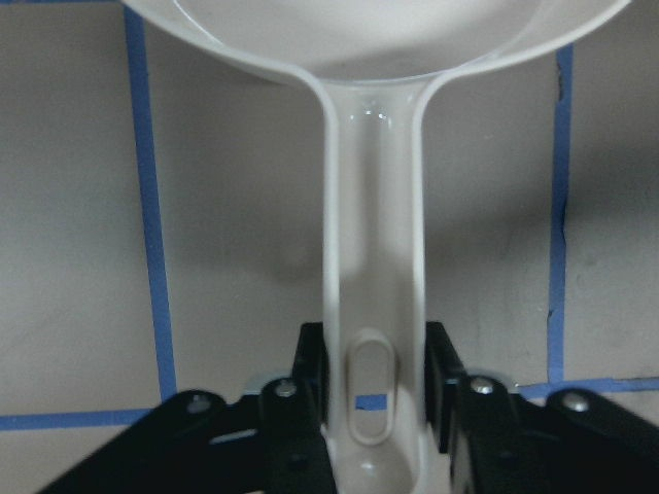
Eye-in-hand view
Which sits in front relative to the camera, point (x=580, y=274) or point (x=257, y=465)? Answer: point (x=257, y=465)
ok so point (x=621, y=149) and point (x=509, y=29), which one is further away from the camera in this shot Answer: point (x=621, y=149)
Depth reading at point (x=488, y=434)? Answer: 3.6 inches
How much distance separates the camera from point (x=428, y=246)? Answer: 11.3 inches
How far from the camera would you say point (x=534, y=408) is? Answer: 4.2 inches
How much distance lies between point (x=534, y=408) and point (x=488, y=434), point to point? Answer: 0.9 inches
